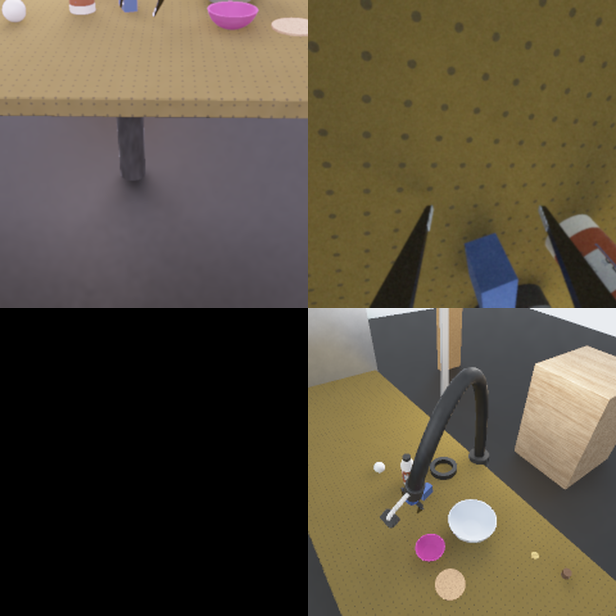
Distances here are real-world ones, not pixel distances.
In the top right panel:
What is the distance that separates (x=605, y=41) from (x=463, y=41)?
0.256ft

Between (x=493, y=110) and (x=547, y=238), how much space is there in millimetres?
155

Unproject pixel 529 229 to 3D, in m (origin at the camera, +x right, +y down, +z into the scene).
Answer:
(0.059, 0.067, 0.194)

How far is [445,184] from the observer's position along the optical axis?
0.445 feet

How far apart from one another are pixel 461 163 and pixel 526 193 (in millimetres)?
64

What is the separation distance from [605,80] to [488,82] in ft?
0.245

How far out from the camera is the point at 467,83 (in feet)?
0.343

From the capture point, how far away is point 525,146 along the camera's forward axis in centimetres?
13.8

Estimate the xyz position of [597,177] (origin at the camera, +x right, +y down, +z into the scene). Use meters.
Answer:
(0.113, 0.020, 0.181)

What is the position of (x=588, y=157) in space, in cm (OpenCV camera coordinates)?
(9.4, 0.2, 16.2)

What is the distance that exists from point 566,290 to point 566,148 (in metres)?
0.275

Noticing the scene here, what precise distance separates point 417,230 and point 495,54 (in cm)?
9.5

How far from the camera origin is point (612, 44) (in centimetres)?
11.6

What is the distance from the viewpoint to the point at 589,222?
0.199m

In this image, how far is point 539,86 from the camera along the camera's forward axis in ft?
0.384

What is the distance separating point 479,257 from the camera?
166 mm

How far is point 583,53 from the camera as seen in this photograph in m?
0.114

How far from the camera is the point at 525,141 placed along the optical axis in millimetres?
135
